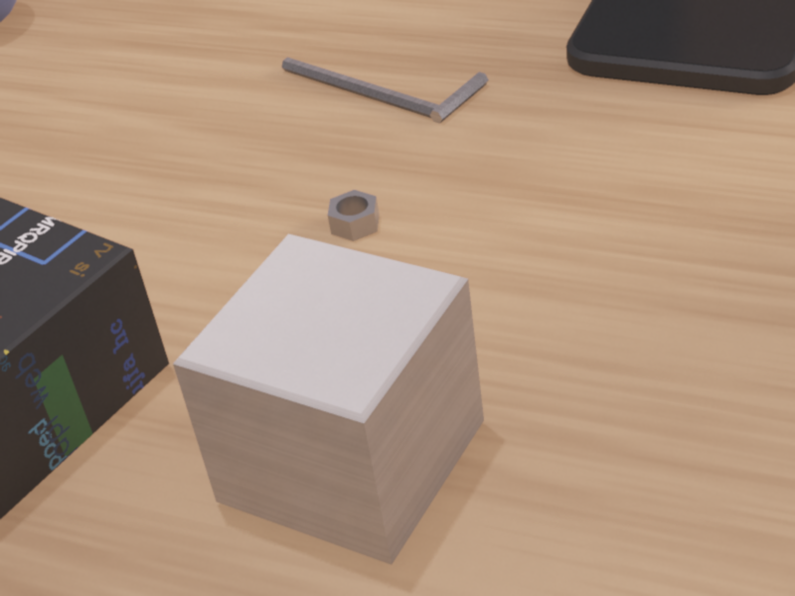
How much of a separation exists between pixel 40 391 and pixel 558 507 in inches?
4.62

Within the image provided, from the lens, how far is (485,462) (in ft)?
0.986

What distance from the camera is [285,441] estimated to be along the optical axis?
0.887 feet

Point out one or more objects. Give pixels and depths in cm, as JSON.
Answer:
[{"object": "hex key", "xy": [387, 93], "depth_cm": 41.4}, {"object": "block", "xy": [336, 393], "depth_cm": 25.8}]

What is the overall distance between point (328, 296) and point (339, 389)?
0.028 metres

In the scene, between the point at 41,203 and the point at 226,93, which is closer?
the point at 41,203

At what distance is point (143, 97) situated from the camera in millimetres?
437

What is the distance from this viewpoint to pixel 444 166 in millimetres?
388

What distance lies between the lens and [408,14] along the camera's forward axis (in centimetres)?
45.8

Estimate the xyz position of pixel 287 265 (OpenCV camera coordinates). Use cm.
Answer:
(-2.4, -0.7, 29.0)

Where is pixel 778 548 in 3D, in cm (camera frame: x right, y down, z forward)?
(7.7, 5.1, 27.3)

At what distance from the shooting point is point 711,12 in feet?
1.375

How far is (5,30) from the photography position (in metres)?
0.484

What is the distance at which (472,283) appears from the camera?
13.68 inches

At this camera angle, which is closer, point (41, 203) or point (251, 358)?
point (251, 358)

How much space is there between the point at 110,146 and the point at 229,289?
0.284 ft

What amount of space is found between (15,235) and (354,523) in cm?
11.1
